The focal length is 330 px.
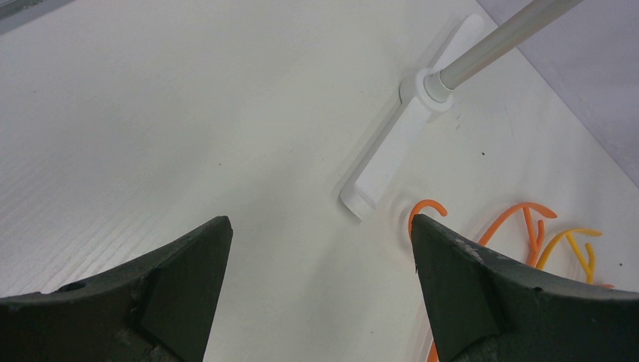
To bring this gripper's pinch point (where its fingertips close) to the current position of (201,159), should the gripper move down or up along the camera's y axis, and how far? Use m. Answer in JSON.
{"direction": "up", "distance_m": 0.036}

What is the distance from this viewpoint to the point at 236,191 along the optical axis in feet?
0.839

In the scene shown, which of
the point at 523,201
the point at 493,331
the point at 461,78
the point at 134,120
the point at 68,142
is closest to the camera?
the point at 493,331

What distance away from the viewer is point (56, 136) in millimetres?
211

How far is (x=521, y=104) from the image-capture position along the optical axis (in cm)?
49.4

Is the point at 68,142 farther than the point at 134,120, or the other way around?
the point at 134,120

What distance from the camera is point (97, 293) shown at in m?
0.064

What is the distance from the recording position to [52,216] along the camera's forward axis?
0.198 metres

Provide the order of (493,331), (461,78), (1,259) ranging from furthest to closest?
(461,78), (1,259), (493,331)

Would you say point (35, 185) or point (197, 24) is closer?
point (35, 185)

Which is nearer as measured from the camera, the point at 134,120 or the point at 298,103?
the point at 134,120

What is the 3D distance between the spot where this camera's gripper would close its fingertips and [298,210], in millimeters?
128

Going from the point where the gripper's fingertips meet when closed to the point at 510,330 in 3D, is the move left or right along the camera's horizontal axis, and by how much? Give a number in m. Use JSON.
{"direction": "right", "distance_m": 0.044}

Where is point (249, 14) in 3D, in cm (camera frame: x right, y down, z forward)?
(-7.2, -16.1, 31.1)

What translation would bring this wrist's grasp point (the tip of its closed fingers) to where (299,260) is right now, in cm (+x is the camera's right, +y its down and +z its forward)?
(-1.8, 4.5, 11.4)

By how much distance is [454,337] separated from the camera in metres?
0.102

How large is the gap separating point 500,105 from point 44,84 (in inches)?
20.09

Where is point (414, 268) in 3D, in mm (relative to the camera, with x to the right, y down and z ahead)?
(87, 83, 313)

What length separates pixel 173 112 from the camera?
251mm

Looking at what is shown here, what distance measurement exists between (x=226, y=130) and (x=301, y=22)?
0.155 m

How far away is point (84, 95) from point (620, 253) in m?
0.710

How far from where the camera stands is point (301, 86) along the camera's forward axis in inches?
12.38

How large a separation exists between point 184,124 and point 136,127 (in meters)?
0.033

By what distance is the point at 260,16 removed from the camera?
316 mm

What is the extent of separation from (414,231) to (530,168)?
0.402 m

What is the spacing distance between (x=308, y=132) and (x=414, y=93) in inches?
5.28

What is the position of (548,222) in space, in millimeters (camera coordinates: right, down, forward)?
(303, 55, 437)
